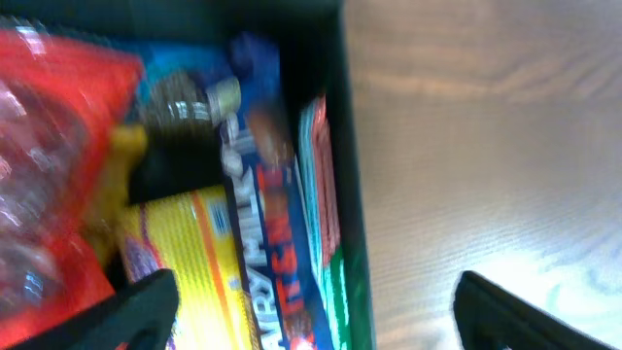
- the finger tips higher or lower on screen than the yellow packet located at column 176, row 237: Lower.
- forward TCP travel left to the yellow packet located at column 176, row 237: 2.5 centimetres.
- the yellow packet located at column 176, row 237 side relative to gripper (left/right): Left.
